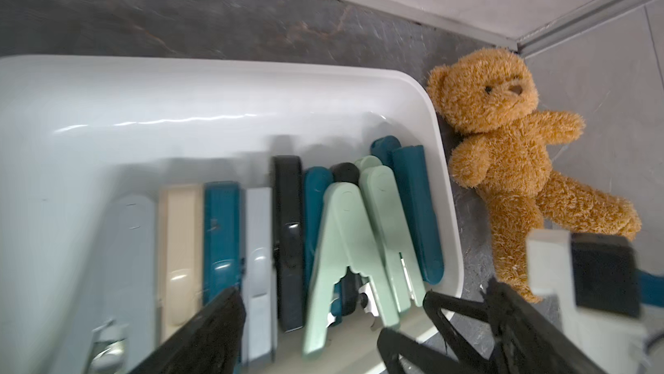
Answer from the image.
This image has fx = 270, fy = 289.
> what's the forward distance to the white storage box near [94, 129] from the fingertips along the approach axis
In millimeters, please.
130mm
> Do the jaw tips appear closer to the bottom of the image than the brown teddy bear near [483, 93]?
Yes
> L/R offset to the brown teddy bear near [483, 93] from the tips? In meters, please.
0.150m right
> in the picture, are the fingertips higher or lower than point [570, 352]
Higher
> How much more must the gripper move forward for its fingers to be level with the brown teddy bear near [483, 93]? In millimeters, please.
285mm
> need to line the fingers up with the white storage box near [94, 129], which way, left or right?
Left
